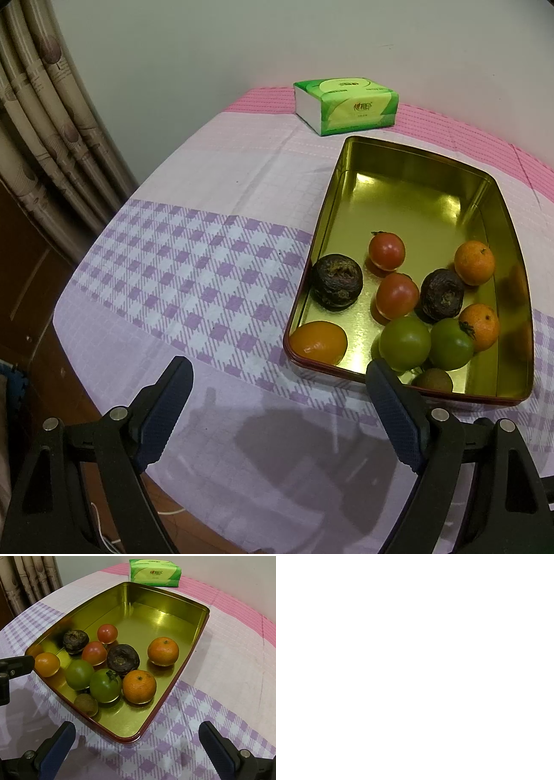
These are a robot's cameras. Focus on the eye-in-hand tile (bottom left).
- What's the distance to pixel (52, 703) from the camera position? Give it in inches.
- The camera is 6.5 inches from pixel (52, 703).
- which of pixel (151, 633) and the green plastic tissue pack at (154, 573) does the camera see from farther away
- The green plastic tissue pack at (154, 573) is farther.
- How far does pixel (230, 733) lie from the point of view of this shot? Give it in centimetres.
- The camera is 14.1 centimetres from pixel (230, 733).
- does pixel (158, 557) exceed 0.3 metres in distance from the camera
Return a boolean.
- True
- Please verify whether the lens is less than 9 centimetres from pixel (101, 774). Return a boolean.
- False
